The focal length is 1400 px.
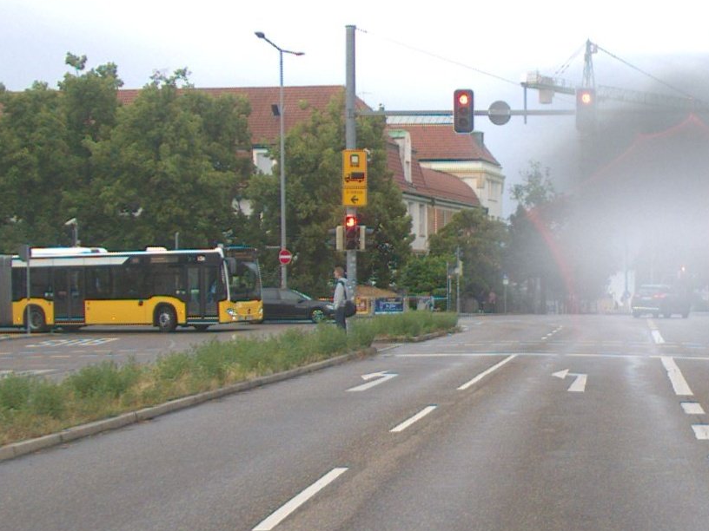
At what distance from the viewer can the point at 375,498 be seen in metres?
10.0

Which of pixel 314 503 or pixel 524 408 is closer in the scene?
pixel 314 503

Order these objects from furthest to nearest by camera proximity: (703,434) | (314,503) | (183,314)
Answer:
(183,314) > (703,434) > (314,503)

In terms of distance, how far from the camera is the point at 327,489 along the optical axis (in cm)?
1045

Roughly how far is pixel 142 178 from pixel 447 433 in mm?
68297

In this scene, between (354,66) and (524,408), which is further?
(354,66)

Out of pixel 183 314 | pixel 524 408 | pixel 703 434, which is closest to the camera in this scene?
pixel 703 434

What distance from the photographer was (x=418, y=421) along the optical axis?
15527mm

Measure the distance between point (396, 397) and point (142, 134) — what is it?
64.0 metres

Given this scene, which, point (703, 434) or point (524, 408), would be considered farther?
point (524, 408)

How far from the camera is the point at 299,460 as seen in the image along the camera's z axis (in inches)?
491

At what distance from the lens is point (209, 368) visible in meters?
21.6

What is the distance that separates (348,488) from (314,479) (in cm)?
76

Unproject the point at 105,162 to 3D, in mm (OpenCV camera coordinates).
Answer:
(-13801, -5458, 80971)

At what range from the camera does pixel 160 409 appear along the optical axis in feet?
56.6

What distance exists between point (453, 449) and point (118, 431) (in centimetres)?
448

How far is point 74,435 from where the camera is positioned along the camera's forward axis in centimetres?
1471

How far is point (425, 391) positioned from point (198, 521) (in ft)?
34.9

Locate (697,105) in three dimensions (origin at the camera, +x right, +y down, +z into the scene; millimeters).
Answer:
(8586, -3853, 34628)

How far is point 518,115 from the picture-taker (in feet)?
116

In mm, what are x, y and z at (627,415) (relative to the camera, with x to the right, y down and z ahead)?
(3236, 1700, 16413)

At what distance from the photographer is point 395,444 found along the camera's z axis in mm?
13358

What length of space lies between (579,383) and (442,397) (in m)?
3.36
